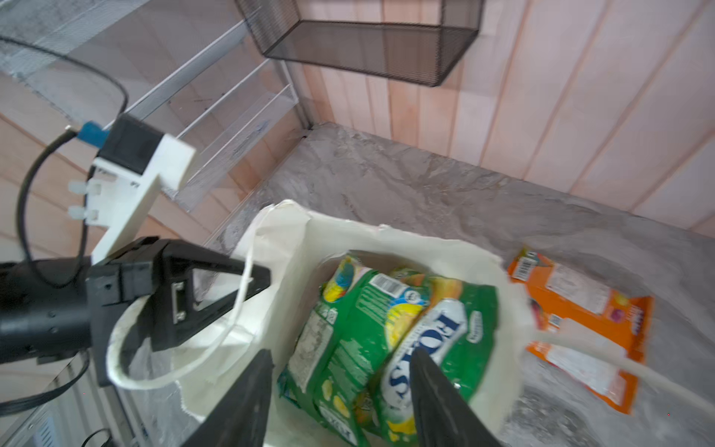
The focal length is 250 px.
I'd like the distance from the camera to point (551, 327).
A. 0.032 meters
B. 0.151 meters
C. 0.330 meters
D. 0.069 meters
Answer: C
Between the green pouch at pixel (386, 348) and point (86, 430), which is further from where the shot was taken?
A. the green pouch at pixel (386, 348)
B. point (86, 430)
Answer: B
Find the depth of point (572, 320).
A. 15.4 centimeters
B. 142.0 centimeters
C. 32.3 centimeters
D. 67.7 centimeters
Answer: C
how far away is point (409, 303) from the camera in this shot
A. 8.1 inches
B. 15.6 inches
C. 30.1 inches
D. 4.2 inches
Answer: A
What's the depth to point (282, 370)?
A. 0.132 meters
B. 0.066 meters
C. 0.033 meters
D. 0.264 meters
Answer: D
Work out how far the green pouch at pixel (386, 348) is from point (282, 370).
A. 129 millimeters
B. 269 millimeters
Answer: A
